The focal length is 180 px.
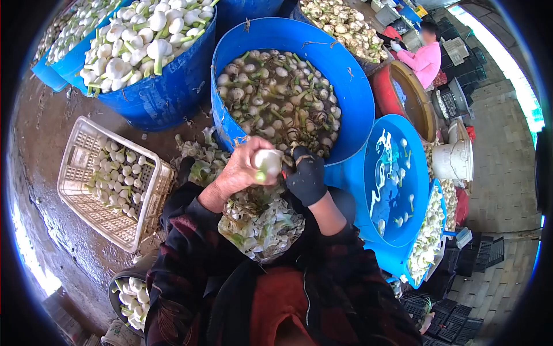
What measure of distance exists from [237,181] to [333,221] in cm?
19.4

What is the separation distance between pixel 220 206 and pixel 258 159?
112 millimetres

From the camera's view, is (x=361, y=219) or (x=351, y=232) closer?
(x=351, y=232)

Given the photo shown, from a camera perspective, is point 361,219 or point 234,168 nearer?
point 234,168

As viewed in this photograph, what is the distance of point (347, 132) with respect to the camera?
28.23 inches

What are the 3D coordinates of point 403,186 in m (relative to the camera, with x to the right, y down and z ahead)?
(0.630, 0.075, 0.724)

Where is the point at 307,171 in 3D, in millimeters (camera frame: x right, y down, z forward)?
(49, -1, 294)

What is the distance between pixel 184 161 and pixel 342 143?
27.38 inches

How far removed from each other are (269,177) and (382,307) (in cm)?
30.4

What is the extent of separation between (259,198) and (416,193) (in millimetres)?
868

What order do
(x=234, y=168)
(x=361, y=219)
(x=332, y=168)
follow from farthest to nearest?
1. (x=332, y=168)
2. (x=361, y=219)
3. (x=234, y=168)

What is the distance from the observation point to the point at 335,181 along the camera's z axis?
26.20 inches

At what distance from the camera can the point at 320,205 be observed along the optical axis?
320 mm

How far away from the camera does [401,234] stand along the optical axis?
0.688 metres

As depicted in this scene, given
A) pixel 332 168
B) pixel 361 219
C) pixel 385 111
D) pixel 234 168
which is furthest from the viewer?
pixel 385 111

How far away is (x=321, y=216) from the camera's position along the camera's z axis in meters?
0.326

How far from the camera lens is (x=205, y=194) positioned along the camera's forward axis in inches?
11.78

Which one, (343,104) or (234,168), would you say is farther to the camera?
(343,104)

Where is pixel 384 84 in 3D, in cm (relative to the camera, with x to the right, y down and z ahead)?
(57.5, -47.2, 75.2)

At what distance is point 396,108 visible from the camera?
0.728m

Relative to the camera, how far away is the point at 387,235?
0.651m

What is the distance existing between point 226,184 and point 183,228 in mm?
113

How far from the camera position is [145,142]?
2.280 feet
